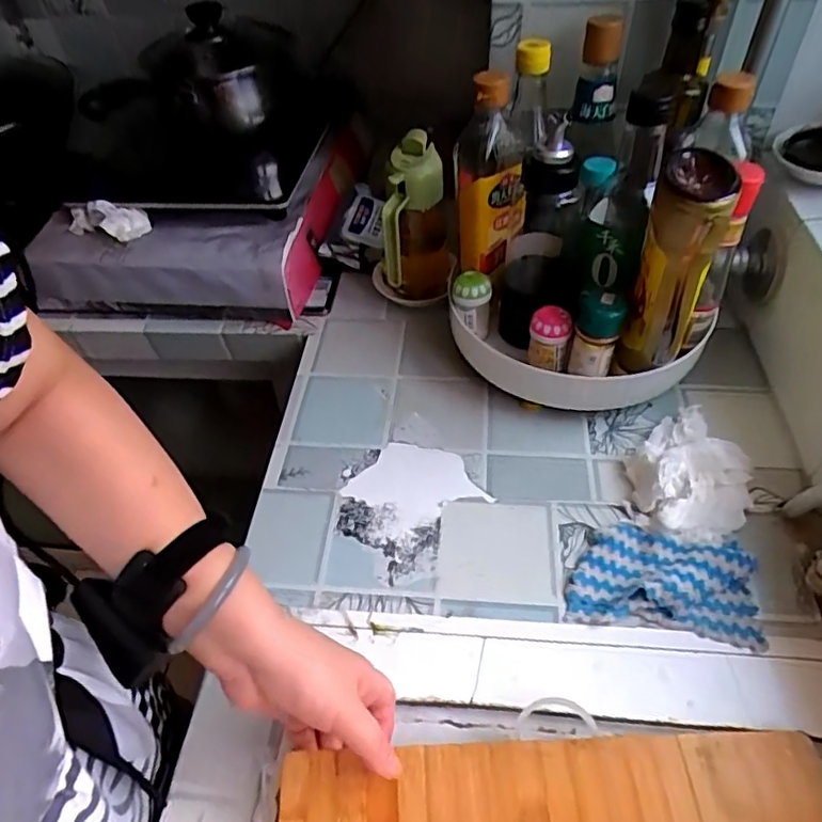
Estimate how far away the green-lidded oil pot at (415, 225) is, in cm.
66.6
